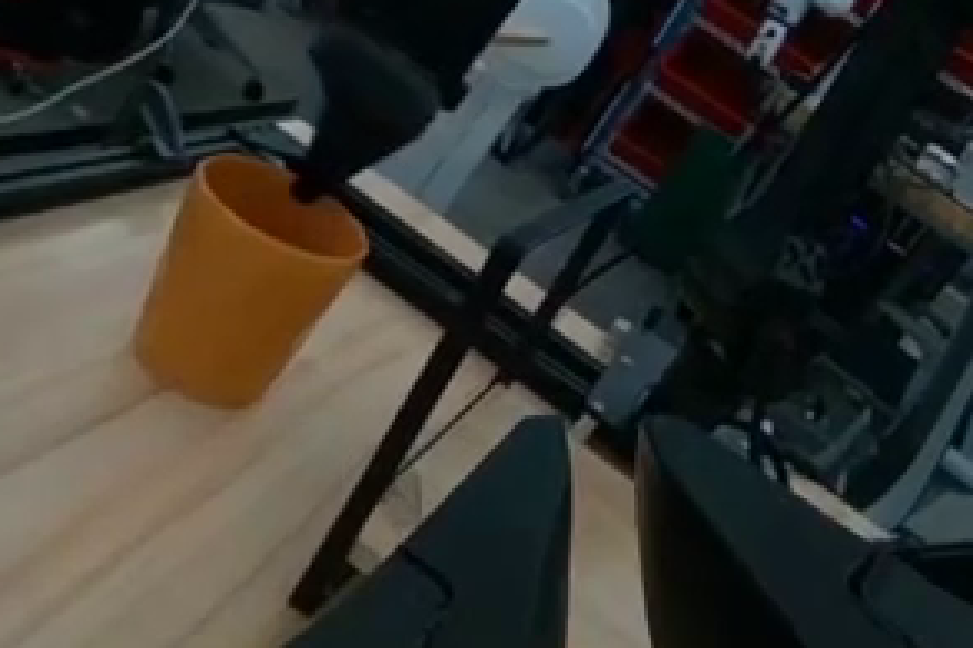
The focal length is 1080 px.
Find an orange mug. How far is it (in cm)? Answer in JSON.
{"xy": [260, 254], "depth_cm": 47.9}
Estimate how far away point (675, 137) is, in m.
3.86
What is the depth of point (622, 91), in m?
3.78
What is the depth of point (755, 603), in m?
0.07
